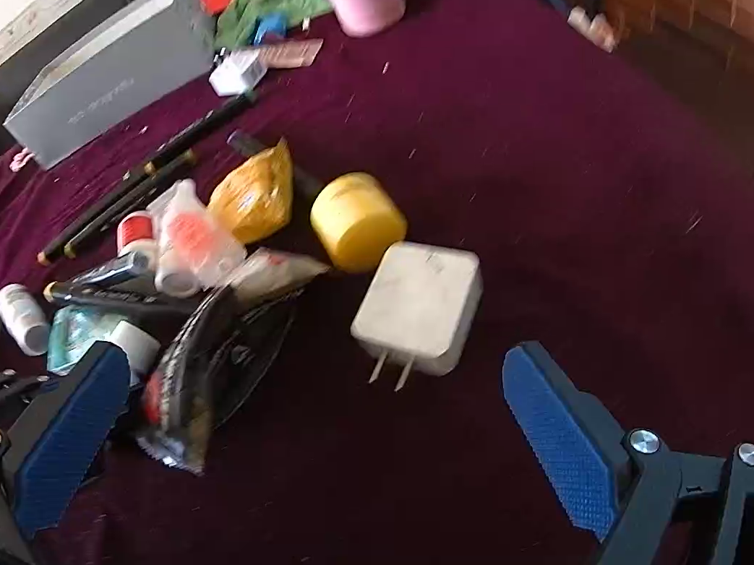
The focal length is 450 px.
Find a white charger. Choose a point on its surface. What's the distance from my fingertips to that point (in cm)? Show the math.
Where the fingertips would meet: at (317, 344), depth ≈ 12.9 cm
White charger: at (420, 308), depth ≈ 18.0 cm
Ahead = object depth − fingertip depth = 18.0 − 12.9 = 5.1 cm
Right of the fingertips ≈ 4.3 cm
Down from the fingertips ≈ 0.0 cm
Straight-line distance = √(ahead² + right² + down²) = √(5.1² + 4.3² + 0.0²) = 6.7 cm
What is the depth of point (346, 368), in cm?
19.8
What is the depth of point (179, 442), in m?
0.168
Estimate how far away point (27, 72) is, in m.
1.381
